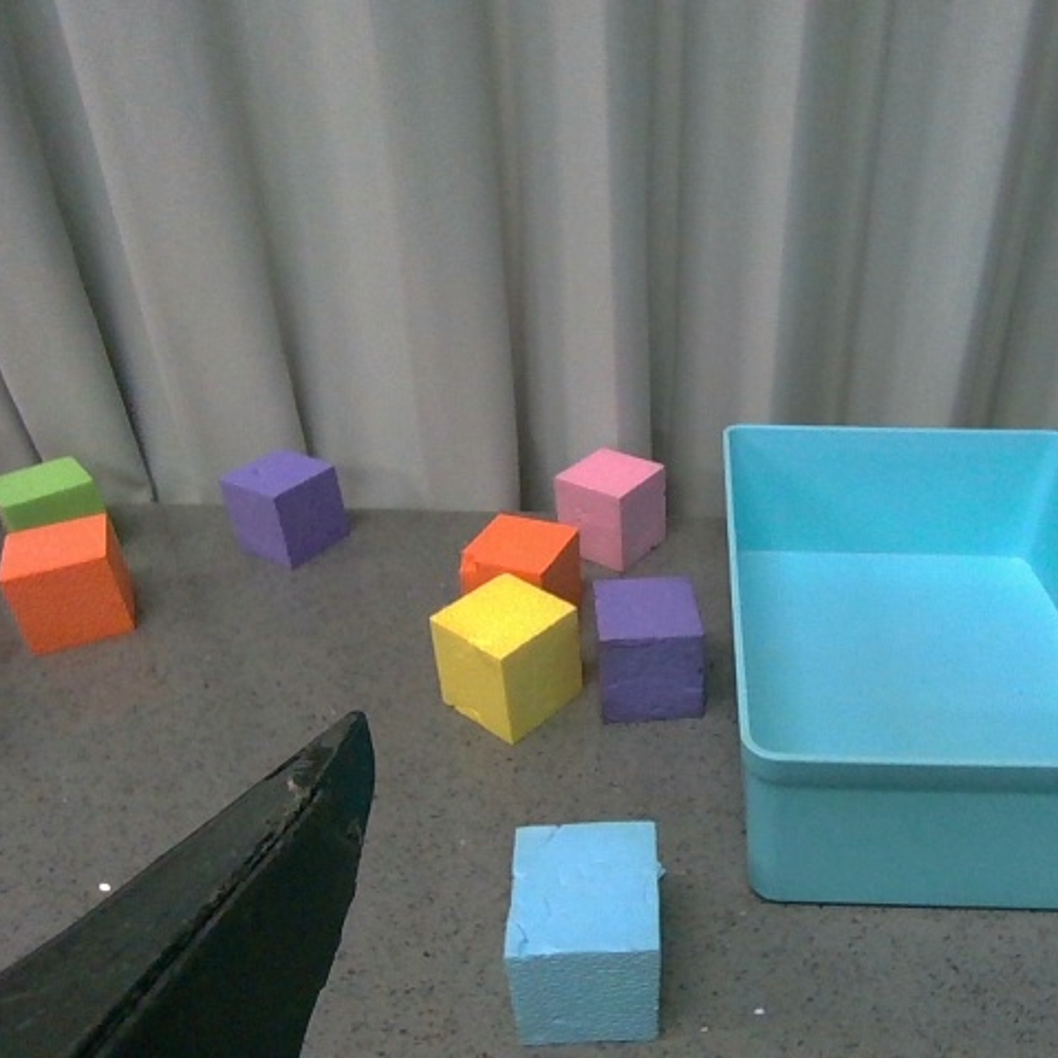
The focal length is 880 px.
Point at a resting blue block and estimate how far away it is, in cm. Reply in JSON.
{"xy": [583, 924], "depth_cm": 32.6}
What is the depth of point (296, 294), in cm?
66.6
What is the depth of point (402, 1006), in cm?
35.9
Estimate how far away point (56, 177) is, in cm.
62.1
